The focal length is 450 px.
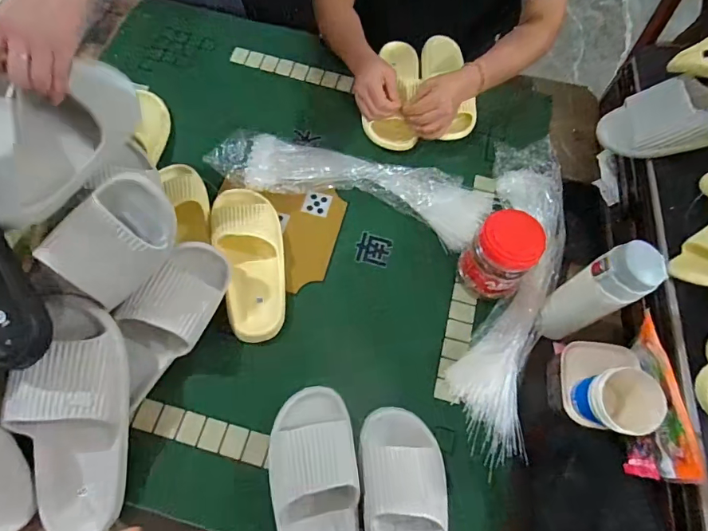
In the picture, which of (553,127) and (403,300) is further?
(553,127)

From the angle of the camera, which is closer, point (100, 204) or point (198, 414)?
point (100, 204)

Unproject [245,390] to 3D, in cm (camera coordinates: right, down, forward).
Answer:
(-15.6, 17.8, 63.9)

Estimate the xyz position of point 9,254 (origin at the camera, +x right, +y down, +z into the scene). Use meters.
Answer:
(-0.360, -0.011, 0.467)

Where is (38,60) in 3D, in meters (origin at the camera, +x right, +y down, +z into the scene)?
(-0.334, -0.217, 0.473)

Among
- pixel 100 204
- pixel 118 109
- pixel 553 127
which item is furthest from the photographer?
pixel 553 127

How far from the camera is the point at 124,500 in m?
0.56

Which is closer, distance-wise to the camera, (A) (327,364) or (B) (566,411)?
(B) (566,411)

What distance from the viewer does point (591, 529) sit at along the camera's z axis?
0.54m

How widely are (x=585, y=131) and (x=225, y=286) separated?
726 millimetres

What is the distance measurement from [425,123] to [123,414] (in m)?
0.63

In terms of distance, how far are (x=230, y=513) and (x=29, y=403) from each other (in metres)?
0.28

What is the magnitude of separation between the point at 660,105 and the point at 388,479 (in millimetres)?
682

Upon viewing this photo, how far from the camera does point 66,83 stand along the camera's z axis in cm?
49.6

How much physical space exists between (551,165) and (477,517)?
22.26 inches

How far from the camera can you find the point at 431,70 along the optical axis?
0.88 metres

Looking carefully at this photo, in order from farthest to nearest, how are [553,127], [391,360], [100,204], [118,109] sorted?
1. [553,127]
2. [391,360]
3. [118,109]
4. [100,204]

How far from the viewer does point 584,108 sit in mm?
886

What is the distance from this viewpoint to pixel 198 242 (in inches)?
25.23

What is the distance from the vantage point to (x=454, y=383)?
645 mm

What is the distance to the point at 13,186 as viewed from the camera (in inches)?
18.27

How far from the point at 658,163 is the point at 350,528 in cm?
70.5

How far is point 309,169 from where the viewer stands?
0.75 metres
